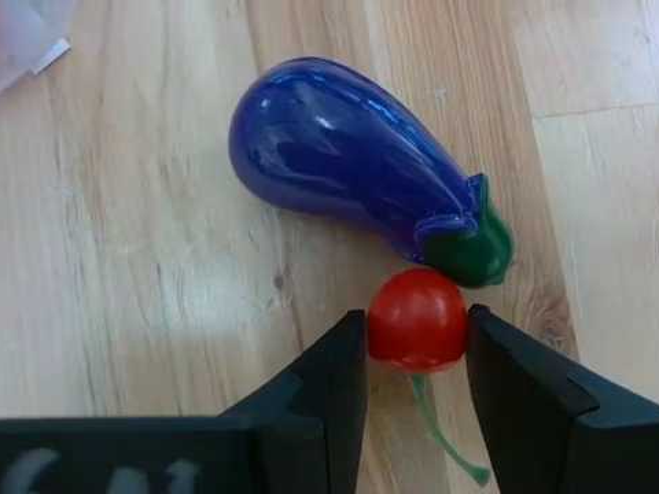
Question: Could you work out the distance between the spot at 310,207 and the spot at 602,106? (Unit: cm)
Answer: 9.7 cm

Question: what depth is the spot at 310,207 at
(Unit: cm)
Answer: 10.5 cm

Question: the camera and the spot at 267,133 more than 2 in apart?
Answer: yep

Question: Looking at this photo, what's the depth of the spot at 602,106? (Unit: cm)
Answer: 12.8 cm

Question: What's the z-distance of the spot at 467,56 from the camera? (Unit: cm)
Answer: 13.0 cm

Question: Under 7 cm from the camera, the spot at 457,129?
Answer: nope

